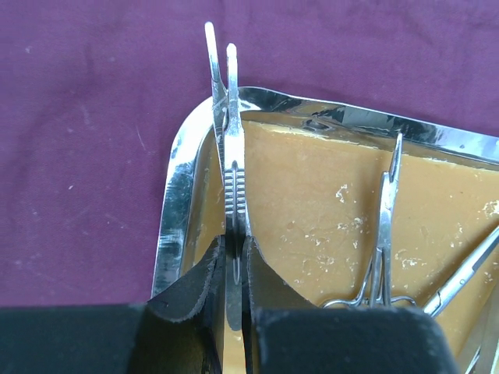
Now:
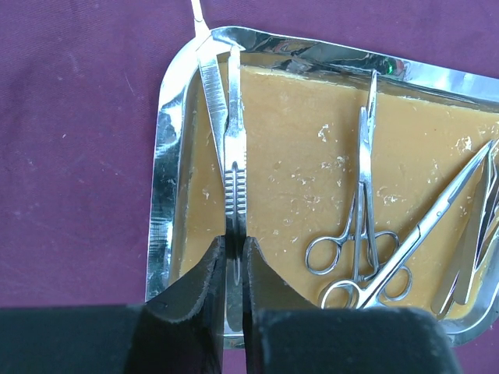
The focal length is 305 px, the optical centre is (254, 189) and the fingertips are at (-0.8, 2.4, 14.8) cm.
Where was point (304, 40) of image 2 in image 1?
[325, 103]
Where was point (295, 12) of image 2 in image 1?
[319, 68]
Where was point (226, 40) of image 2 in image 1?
[244, 102]
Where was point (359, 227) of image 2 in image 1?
[375, 291]
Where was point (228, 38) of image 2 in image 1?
[245, 99]
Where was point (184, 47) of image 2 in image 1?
[200, 104]
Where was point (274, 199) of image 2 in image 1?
[286, 258]
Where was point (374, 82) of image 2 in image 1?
[399, 144]
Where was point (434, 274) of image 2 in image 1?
[454, 342]
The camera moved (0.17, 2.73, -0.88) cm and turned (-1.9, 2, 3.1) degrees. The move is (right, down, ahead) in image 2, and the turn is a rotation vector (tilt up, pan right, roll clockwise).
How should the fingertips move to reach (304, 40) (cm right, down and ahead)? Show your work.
In image 1: (325, 103)
Lens distortion: small
Corrected for the turn = (325, 103) rotated by (1.9, -2, -3.1) degrees = (310, 89)
Shift in y = 89 - 40 = 49 px
Pixels from centre = 89 - 189 = -100 px
Depth = (focal length · move down - pixels from centre · move ahead) / shift = (305 · 2.73 - (-100) · (-0.88)) / 49 = (832.65 - 88) / 49 = 744.65 / 49 = 15.2 cm
Right of the camera = (x - centre x) · depth / focal length = (304 - 254) · 15.2 / 305 = 2.5 cm
Down from the camera = (y - centre y) · depth / focal length = (40 - 189) · 15.2 / 305 = -7.4 cm
Offset = (right, down, depth) - fingertips = (2.5, -7.4, 15.2) - (-0.8, 2.4, 14.8) = (3.3, -9.8, 0.4) cm
If I closed now, would that point be between the fingertips? no
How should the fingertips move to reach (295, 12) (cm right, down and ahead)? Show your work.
In image 1: (319, 68)
Lens distortion: small
Corrected for the turn = (319, 68) rotated by (1.9, -2, -3.1) degrees = (302, 54)
Shift in y = 54 - 12 = 42 px
Pixels from centre = 54 - 189 = -135 px
Depth = (focal length · move down - pixels from centre · move ahead) / shift = (305 · 2.73 - (-135) · (-0.88)) / 42 = (832.65 - 118.8) / 42 = 713.85 / 42 = 17.0 cm
Right of the camera = (x - centre x) · depth / focal length = (295 - 254) · 17.0 / 305 = 2.3 cm
Down from the camera = (y - centre y) · depth / focal length = (12 - 189) · 17.0 / 305 = -9.9 cm
Offset = (right, down, depth) - fingertips = (2.3, -9.9, 17.0) - (-0.8, 2.4, 14.8) = (3.1, -12.3, 2.2) cm
If I closed now, would that point be between the fingertips? no
